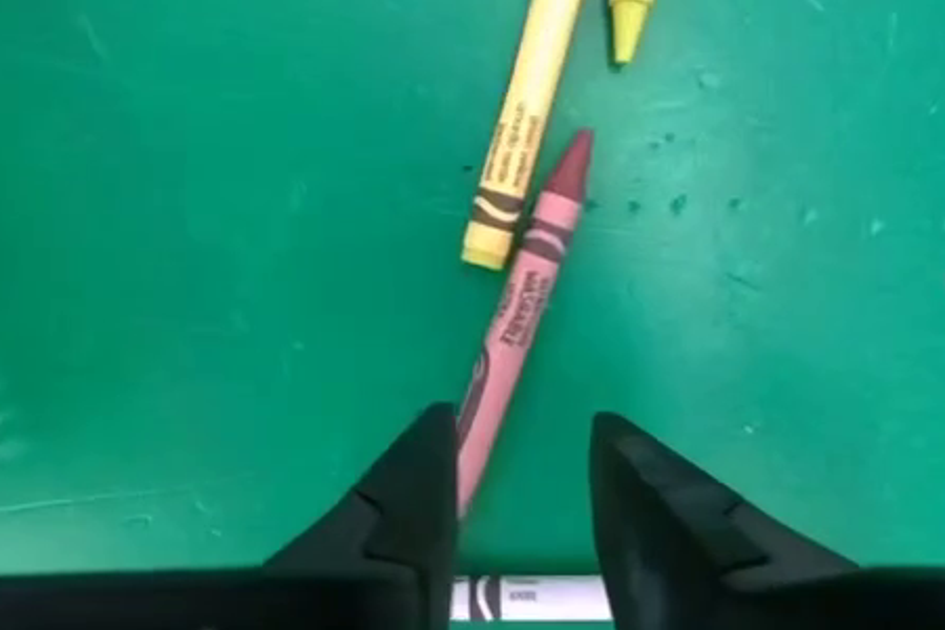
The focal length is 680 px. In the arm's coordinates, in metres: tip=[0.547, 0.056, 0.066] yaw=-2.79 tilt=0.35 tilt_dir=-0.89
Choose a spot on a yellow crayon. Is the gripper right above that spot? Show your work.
Yellow crayon: at (528, 112)
Spot straight below the gripper: (533, 412)
Error right in the image ≈ -0.001 m
Error up in the image ≈ 0.057 m
Image right, in the arm's axes = (cos(yaw), sin(yaw)) = (cos(-2.79), sin(-2.79)) = (-0.939, -0.344)
Image up, in the arm's axes = (-sin(yaw), cos(yaw)) = (0.344, -0.939)
Move = error right × image right + error up × image up = -0.001 × (-0.939, -0.344) + 0.057 × (0.344, -0.939) = (0.021, -0.053) m
Target = tip + move = (0.547, 0.056) + (0.021, -0.053) = (0.568, 0.003) m
Distance to move = √(0.021² + (-0.053)²) = 0.057 m
Lined up (within 0.02 m)? 0.057 ≥ 0.02, so no
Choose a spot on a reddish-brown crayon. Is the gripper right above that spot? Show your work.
Reddish-brown crayon: at (523, 292)
Spot straight below the gripper: (533, 412)
Error right in the image ≈ -0.002 m
Error up in the image ≈ 0.024 m
Image right, in the arm's axes = (cos(yaw), sin(yaw)) = (cos(-2.79), sin(-2.79)) = (-0.939, -0.344)
Image up, in the arm's axes = (-sin(yaw), cos(yaw)) = (0.344, -0.939)
Move = error right × image right + error up × image up = -0.002 × (-0.939, -0.344) + 0.024 × (0.344, -0.939) = (0.010, -0.022) m
Target = tip + move = (0.547, 0.056) + (0.010, -0.022) = (0.557, 0.034) m
Distance to move = √(0.010² + (-0.022)²) = 0.024 m
Lined up (within 0.02 m)? 0.024 ≥ 0.02, so no
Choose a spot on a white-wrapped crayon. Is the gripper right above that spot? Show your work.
White-wrapped crayon: at (528, 601)
Spot straight below the gripper: (533, 412)
Error right in the image ≈ -0.001 m
Error up in the image ≈ -0.038 m
Image right, in the arm's axes = (cos(yaw), sin(yaw)) = (cos(-2.79), sin(-2.79)) = (-0.939, -0.344)
Image up, in the arm's axes = (-sin(yaw), cos(yaw)) = (0.344, -0.939)
Move = error right × image right + error up × image up = -0.001 × (-0.939, -0.344) + (-0.038) × (0.344, -0.939) = (-0.012, 0.036) m
Target = tip + move = (0.547, 0.056) + (-0.012, 0.036) = (0.535, 0.092) m
Distance to move = √((-0.012)² + 0.036²) = 0.038 m
Lined up (within 0.02 m)? 0.038 ≥ 0.02, so no
